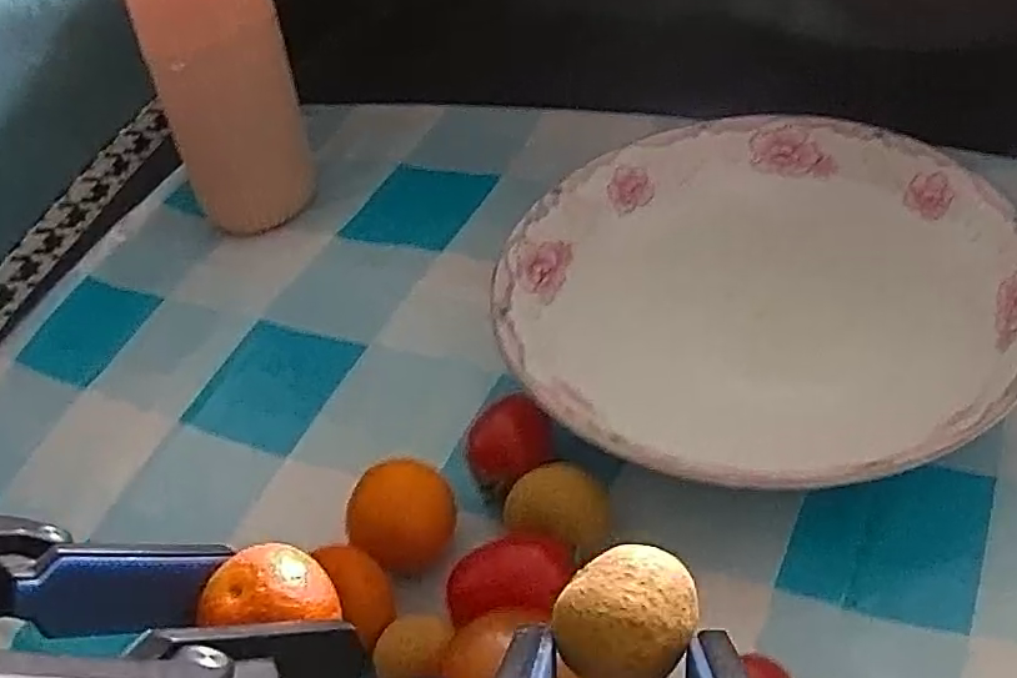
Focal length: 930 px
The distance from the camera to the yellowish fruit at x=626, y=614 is 5.4 inches.
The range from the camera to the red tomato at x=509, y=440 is 10.6 inches.
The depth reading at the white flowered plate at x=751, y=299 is 12.5 inches.
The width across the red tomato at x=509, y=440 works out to 1.1 inches.
